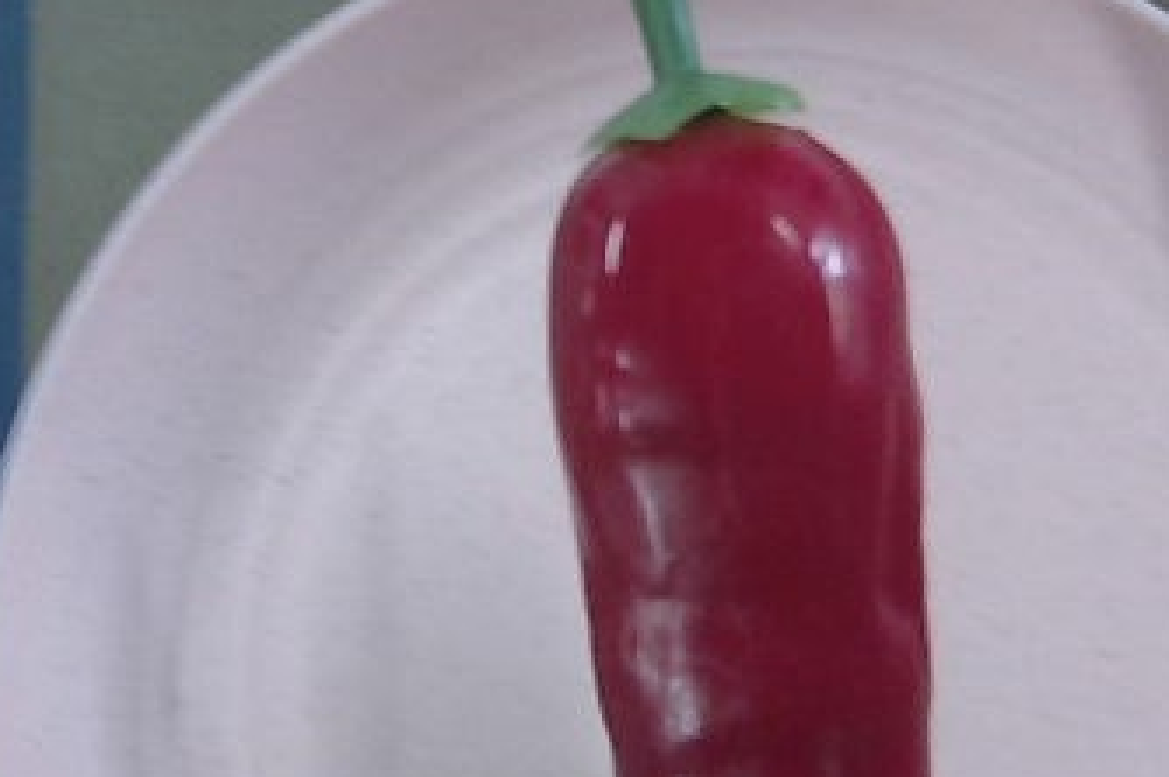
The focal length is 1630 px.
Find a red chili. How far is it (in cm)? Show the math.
Position in the image: (736, 393)
Endpoints: (581, 559), (918, 518)
Span in pixels = sqrt((918 - 581)^2 + (559 - 518)^2) = 339 px
Real span: about 2.6 cm
Depth = focal length * real span / span in pixels = 1630 * 2.6 / 339 = 12.5 cm
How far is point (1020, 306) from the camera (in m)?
0.24
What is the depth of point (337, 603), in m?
0.26
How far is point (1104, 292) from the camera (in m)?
0.23
